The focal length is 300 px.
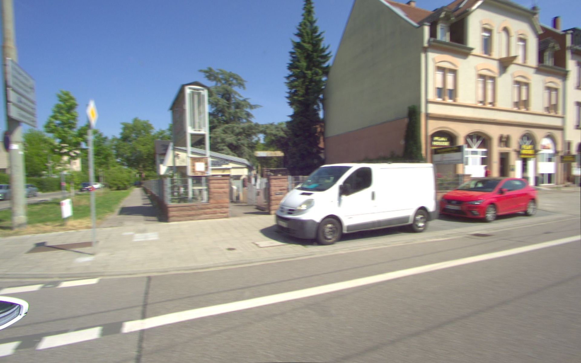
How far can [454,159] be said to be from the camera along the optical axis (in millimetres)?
17058

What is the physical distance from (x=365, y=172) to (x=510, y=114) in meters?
20.5

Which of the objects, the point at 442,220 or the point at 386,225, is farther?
the point at 442,220

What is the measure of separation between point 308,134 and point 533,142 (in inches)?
740

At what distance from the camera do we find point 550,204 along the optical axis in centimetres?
1438

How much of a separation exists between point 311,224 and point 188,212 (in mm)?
4934

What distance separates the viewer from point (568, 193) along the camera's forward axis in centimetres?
1978

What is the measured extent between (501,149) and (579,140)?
35.1 feet

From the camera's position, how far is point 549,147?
80.2 feet

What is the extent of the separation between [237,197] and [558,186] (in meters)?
26.5

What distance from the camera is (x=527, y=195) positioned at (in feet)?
35.8

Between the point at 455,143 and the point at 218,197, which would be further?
the point at 455,143

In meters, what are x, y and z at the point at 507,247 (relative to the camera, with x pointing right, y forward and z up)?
(4.72, 6.47, -1.27)

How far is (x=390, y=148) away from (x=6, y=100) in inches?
785

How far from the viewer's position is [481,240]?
7369 millimetres

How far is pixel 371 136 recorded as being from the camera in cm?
2324

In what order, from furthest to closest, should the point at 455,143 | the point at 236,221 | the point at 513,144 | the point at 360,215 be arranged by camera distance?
the point at 513,144
the point at 455,143
the point at 236,221
the point at 360,215

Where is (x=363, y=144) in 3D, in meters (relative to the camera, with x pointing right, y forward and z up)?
(5.92, 24.19, 3.35)

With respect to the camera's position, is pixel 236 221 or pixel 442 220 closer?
pixel 236 221

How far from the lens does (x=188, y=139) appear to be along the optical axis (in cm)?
1042

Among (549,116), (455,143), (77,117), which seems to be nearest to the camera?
(77,117)

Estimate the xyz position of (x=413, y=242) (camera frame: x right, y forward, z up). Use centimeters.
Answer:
(301, 730, -130)

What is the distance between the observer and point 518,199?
418 inches
